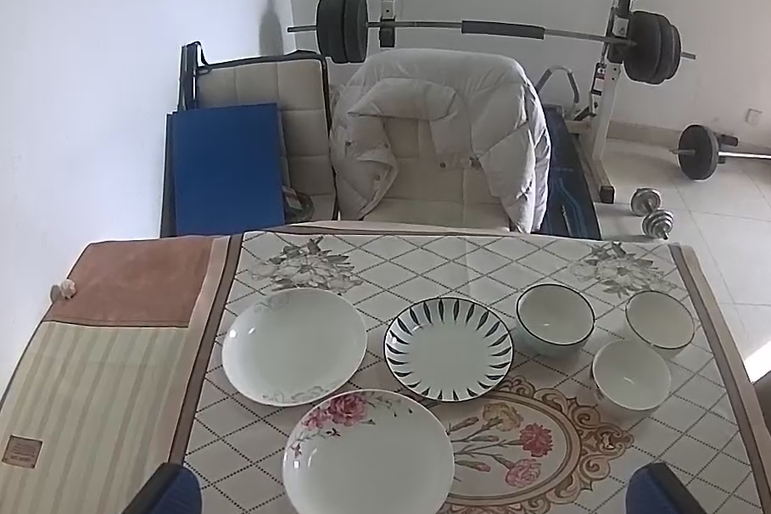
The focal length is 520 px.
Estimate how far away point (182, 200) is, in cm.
125.6
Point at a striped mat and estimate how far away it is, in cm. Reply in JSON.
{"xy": [69, 418], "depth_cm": 66.7}
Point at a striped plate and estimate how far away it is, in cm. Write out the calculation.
Location: (448, 348)
Edges: (382, 349), (513, 349)
Size in pixels = 513 − 382 = 131 px
Physical size ≈ 19.1 cm
Distance = focal length × physical size ÷ size in pixels = 520 × 19.1 ÷ 131 = 75.8 cm
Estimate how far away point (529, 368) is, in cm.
73.4
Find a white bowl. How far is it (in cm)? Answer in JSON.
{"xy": [630, 376], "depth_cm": 70.7}
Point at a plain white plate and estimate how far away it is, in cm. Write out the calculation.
Location: (295, 343)
Edges: (222, 365), (366, 329)
Size in pixels = √((366 − 222)² + (365 − 329)²) = 148 px
Physical size ≈ 22.4 cm
Distance = focal length × physical size ÷ size in pixels = 520 × 22.4 ÷ 148 = 78.7 cm
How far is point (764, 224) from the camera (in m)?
2.142
